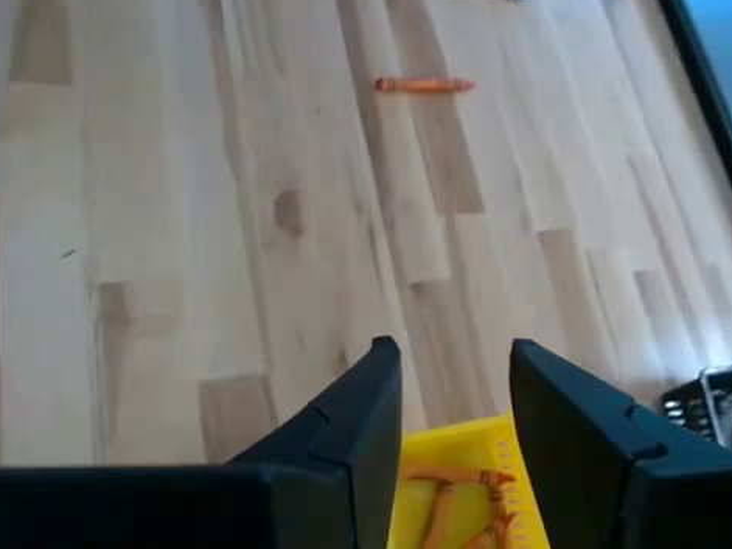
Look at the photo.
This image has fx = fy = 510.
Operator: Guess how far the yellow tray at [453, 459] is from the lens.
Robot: 0.317 m
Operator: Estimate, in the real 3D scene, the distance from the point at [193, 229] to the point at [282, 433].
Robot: 0.272 m
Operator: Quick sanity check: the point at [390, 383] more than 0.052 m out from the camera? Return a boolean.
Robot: true
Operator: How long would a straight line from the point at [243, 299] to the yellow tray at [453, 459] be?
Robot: 0.165 m
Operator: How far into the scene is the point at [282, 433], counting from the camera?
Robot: 0.067 m
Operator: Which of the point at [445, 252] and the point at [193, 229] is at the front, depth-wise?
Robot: the point at [193, 229]
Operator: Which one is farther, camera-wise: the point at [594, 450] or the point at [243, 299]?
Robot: the point at [243, 299]
